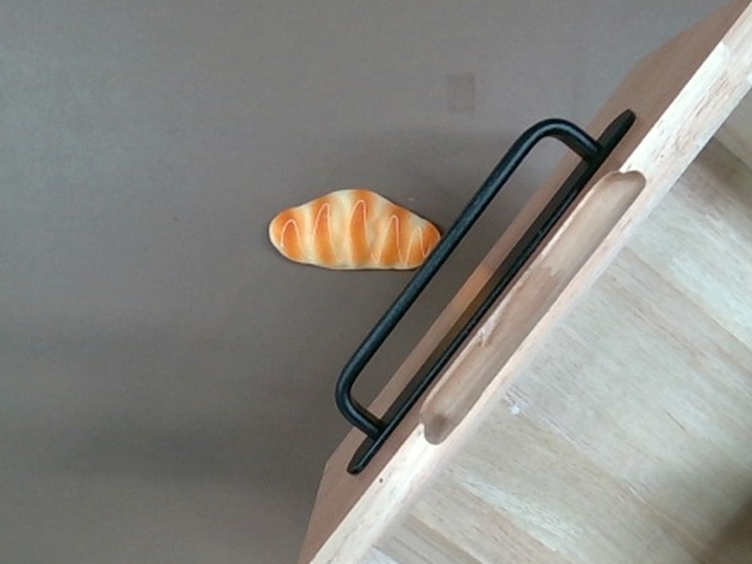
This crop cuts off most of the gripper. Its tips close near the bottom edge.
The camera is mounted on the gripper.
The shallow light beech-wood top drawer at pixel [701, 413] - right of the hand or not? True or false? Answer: True
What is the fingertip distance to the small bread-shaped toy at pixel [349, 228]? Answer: Roughly 38.6 cm
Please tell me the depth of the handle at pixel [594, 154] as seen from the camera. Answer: Roughly 28.8 cm
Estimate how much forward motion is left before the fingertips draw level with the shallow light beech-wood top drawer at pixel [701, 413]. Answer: Roughly 20.9 cm
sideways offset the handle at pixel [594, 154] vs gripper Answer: 8.9 cm to the right
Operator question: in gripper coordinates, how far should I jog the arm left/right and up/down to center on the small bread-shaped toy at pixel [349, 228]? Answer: 3.9 cm to the left, 8.3 cm up
